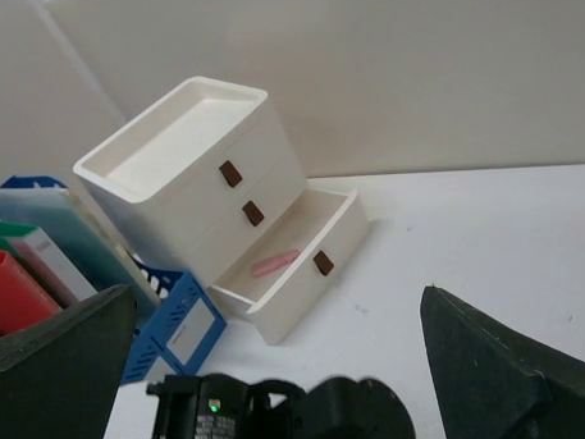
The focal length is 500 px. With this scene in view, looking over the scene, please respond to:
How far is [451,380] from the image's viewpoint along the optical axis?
119 mm

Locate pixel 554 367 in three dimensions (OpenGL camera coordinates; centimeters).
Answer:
(4.5, -2.5, -8.4)

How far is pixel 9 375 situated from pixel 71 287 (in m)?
0.542

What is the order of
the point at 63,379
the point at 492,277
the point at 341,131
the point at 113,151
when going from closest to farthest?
1. the point at 63,379
2. the point at 492,277
3. the point at 113,151
4. the point at 341,131

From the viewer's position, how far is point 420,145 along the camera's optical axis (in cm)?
85.7

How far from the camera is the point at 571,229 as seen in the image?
67.2 centimetres

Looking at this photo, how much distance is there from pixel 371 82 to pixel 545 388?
777 millimetres

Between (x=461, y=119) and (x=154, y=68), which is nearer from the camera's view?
(x=461, y=119)

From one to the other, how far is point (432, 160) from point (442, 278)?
0.256 m

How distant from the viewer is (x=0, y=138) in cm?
89.5

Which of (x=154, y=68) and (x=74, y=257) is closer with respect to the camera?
(x=74, y=257)

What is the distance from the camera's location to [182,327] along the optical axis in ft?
2.338

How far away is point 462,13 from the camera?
2.219 feet

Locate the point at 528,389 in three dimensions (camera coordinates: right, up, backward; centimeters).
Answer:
(3.8, -2.7, -7.9)

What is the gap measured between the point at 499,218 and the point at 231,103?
45.1 cm

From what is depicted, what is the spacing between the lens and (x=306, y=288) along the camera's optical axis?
28.98 inches

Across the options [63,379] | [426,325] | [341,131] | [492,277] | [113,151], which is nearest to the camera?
[63,379]

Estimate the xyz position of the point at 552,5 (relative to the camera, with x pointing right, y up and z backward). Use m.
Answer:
(0.324, 0.267, -0.625)

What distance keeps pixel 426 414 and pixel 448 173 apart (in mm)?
443

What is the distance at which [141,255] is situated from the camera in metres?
0.789

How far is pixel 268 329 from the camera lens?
0.702m

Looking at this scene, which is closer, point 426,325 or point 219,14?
point 426,325
